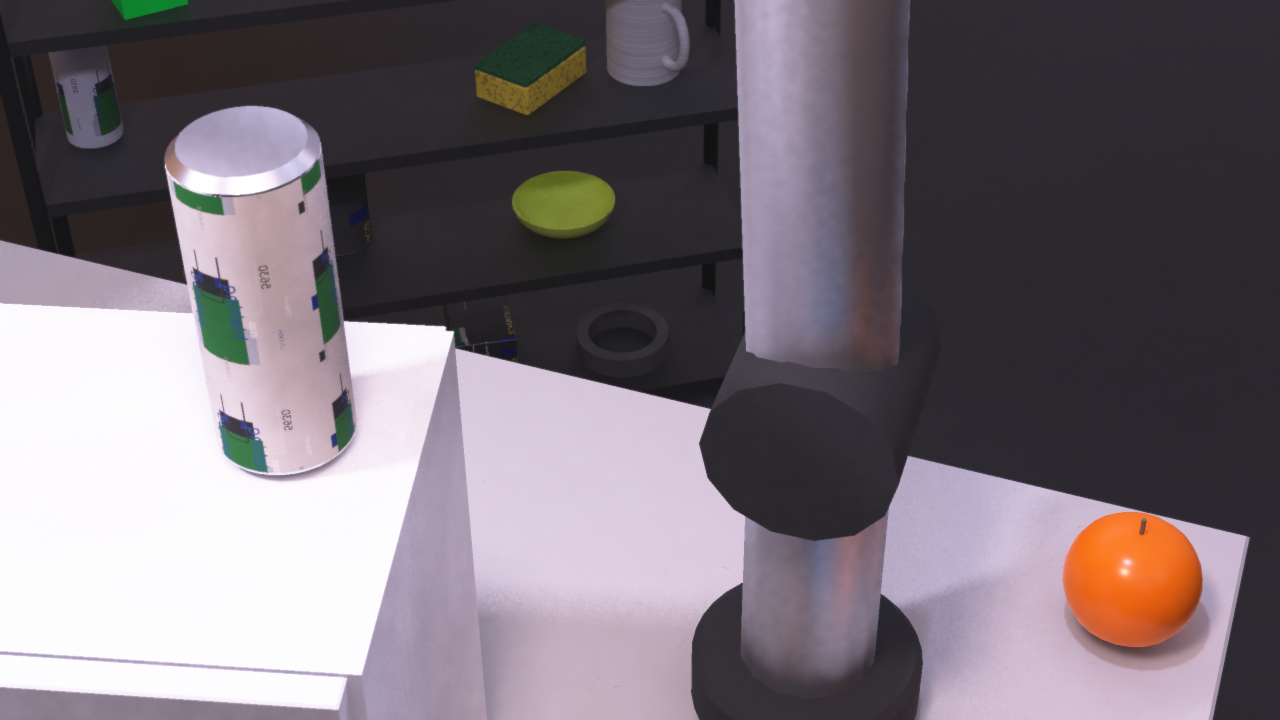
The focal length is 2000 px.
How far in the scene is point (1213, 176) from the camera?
2.495 meters

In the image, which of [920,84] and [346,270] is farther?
[920,84]

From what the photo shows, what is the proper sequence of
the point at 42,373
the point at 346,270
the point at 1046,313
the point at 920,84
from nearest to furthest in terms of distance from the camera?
the point at 42,373
the point at 346,270
the point at 1046,313
the point at 920,84

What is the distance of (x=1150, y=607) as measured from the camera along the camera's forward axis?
1.007 meters

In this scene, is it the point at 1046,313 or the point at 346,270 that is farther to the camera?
the point at 1046,313

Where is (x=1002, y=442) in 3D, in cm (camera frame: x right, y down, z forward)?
(38.3, 8.7, 210.9)

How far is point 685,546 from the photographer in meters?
1.109

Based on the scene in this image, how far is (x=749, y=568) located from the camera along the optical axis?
3.119ft

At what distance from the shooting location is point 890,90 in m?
0.775

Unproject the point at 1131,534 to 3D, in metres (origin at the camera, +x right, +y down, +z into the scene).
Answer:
(0.251, 0.089, 1.019)

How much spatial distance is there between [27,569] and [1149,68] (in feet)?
7.325

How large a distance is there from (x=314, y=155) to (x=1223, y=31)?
2.319 meters

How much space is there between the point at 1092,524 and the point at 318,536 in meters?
0.475

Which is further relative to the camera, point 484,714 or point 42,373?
point 484,714

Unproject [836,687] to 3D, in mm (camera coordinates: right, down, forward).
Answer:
(96, 160, 974)

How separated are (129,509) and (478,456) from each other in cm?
44.3

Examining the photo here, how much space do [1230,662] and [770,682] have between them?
3.347 feet

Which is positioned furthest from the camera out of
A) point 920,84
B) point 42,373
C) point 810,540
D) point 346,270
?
point 920,84

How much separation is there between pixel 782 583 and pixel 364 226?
3.950 ft

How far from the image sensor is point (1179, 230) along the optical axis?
240.5cm

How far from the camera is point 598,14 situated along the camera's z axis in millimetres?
2825

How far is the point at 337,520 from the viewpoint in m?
0.730

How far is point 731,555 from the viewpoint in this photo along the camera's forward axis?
1.103 m
